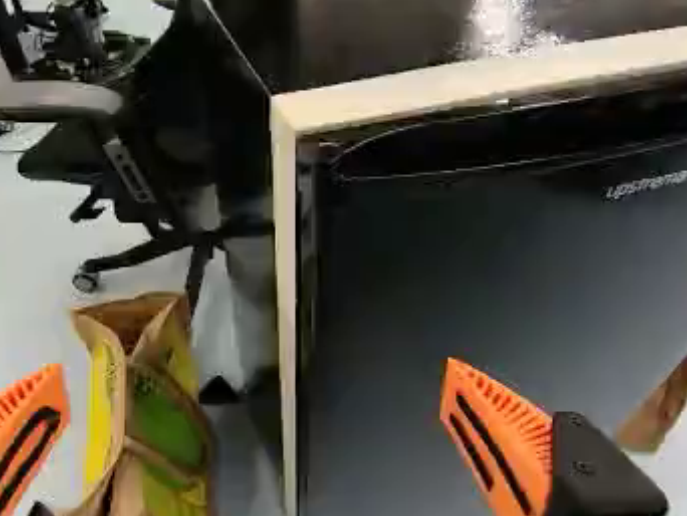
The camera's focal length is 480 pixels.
**Question:** Depth of the black fridge at pixel 513,330 minus depth of the pale strip at pixel 573,69? Roughly is fine.
**Answer:** 0.09 meters

**Question:** How far are the pale strip at pixel 573,69 and the black fridge at pixel 513,330 from each other? Roughly is fine.
**Answer:** 0.20 meters

**Question:** From the camera's point of view, is the spot at 388,412 or the brown paper bag at pixel 161,452 farther away?
**Answer:** the brown paper bag at pixel 161,452

**Question:** How far away does the spot at 663,314 sit from the point where this was shot? Roughly is fine.
**Answer:** 0.52 meters

